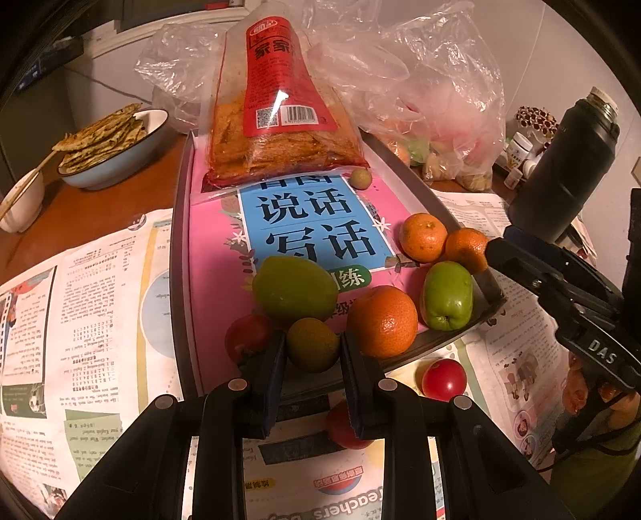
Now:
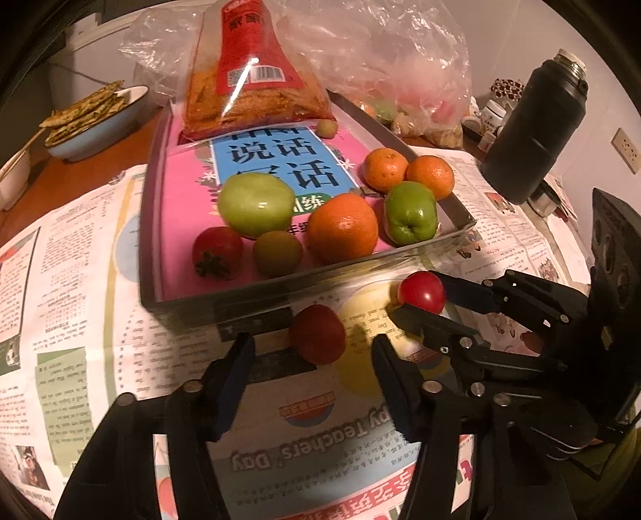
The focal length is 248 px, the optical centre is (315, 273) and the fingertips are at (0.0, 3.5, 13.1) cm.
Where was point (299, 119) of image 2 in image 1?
[332, 166]
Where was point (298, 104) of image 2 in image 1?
[332, 150]
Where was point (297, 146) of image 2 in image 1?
[330, 201]
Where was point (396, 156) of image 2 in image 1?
[435, 226]
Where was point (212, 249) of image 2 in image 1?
[249, 346]
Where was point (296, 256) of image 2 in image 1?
[334, 351]
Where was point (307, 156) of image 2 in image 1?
[341, 215]
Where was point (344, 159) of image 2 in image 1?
[380, 218]
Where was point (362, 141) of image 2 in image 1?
[397, 193]
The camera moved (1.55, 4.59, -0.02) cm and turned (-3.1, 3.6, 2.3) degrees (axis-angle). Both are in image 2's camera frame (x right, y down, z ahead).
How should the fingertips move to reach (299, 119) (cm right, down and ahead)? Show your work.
Same point in image 1: (332, 166)
Lens distortion: too large to triangulate
Depth by eye ≈ 23.6 cm
Right of the camera ≈ -1.8 cm
Down from the camera ≈ -17.1 cm
From the fingertips = (right, down, depth) - fingertips = (-1.8, -17.1, 23.6) - (0.0, 3.5, 13.1) = (-1.8, -20.6, 10.5) cm
Would closing now pinch that exact spot? no
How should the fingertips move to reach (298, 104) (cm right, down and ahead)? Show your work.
Same point in image 1: (332, 150)
Lens distortion: too large to triangulate
Depth by eye ≈ 22.2 cm
Right of the camera ≈ -1.9 cm
Down from the camera ≈ -18.3 cm
From the fingertips = (right, down, depth) - fingertips = (-1.9, -18.3, 22.2) - (0.0, 3.5, 13.1) = (-1.9, -21.8, 9.1) cm
Would closing now pinch that exact spot? no
